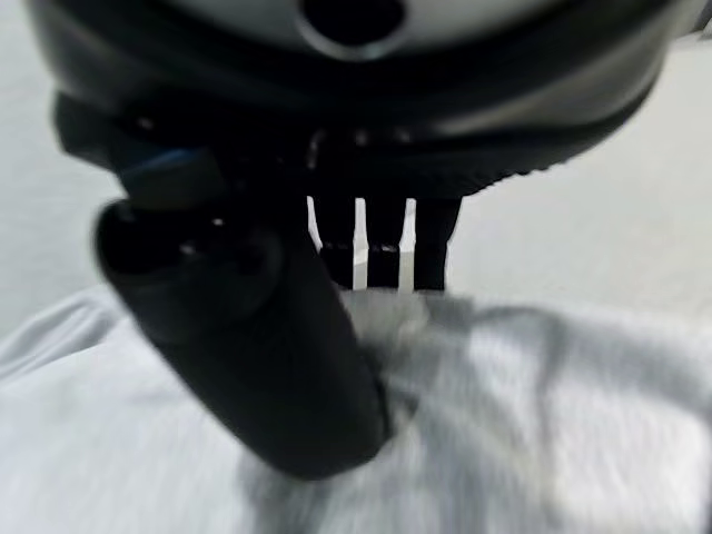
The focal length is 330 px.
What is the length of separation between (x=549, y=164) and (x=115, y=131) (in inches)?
3.28

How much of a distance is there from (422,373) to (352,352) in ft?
0.126

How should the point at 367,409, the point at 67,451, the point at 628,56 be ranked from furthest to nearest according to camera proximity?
the point at 67,451
the point at 367,409
the point at 628,56

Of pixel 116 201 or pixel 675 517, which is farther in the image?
pixel 675 517

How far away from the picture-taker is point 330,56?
4.9 centimetres

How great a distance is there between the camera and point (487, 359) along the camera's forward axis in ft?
0.353

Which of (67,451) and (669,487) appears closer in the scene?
(669,487)

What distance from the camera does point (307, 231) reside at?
0.222 ft

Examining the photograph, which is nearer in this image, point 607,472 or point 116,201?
point 116,201

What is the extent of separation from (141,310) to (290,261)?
0.028 meters

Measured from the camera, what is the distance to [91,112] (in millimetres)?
56

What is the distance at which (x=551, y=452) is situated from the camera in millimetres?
109

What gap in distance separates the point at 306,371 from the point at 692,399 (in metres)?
0.127

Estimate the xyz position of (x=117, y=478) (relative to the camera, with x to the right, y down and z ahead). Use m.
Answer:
(-0.090, 0.076, 0.127)

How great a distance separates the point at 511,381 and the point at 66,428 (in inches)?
7.47

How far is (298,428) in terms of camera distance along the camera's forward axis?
0.262 ft

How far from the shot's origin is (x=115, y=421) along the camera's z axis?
0.144 meters

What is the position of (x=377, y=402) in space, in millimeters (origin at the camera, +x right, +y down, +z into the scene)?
(6, 35, 95)

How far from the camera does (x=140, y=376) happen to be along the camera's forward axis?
0.153m

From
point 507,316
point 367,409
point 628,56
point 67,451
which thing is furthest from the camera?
point 67,451

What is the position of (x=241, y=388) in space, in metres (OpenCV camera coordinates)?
(-0.024, 0.024, 0.072)

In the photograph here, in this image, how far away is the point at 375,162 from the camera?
0.213 ft

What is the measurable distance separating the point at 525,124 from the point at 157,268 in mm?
71
